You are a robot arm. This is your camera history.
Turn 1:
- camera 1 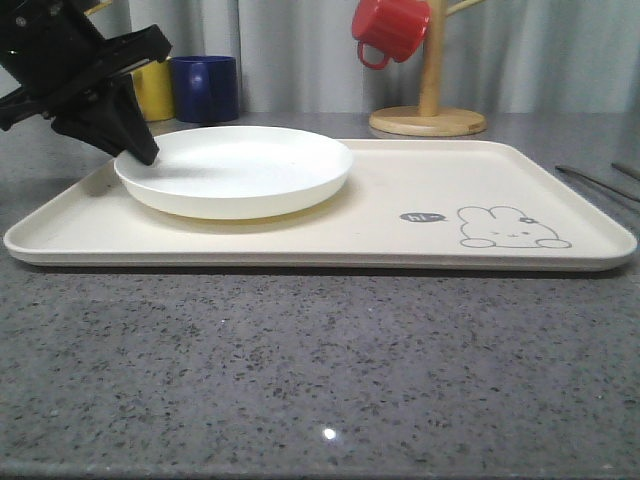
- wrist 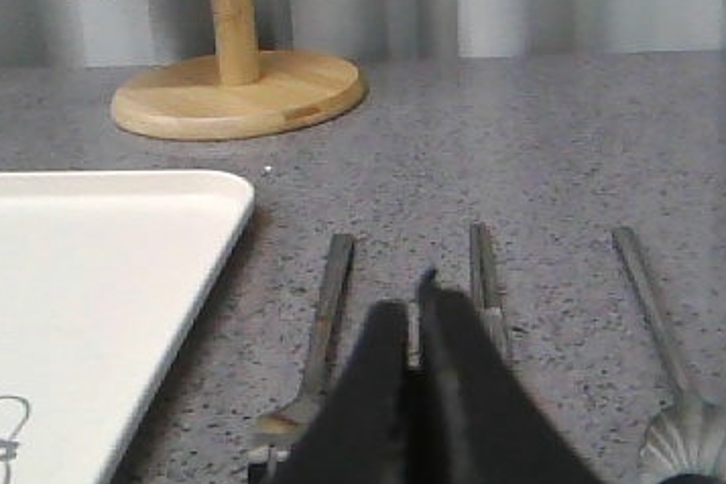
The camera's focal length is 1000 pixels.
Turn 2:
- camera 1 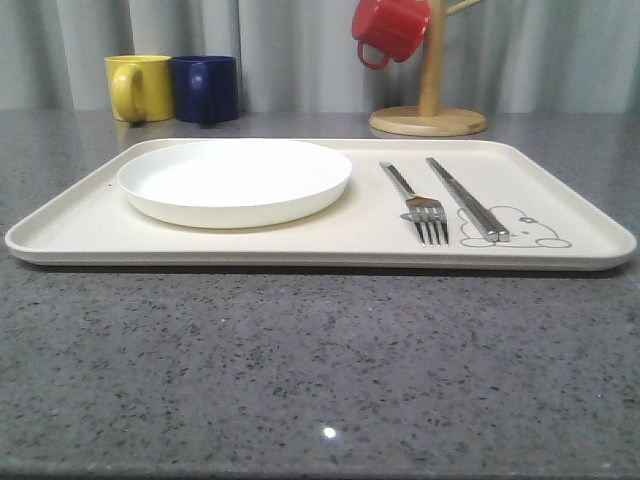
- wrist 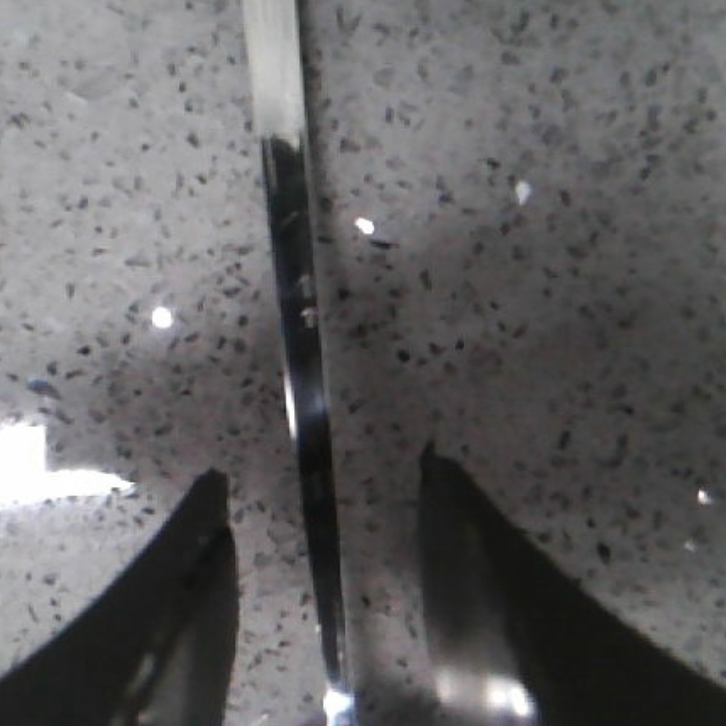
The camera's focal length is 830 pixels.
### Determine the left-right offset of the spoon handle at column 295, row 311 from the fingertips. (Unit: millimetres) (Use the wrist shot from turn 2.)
6 mm to the left

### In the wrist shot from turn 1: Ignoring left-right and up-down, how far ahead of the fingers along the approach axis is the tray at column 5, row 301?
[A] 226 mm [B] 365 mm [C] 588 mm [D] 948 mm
A

